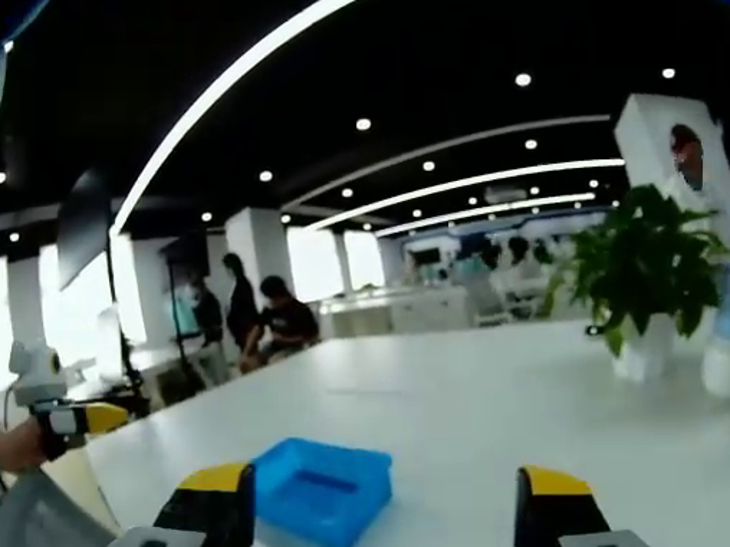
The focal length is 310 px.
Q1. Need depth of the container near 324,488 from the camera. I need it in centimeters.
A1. Close to 30.6 cm.

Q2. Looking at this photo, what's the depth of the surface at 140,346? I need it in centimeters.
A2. Estimated at 324.7 cm.

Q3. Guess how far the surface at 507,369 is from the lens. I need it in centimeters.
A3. Somewhere near 60.4 cm.

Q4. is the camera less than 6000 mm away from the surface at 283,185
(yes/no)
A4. yes

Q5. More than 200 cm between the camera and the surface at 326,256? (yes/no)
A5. yes

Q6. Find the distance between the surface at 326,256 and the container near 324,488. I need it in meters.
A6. About 4.854 m.

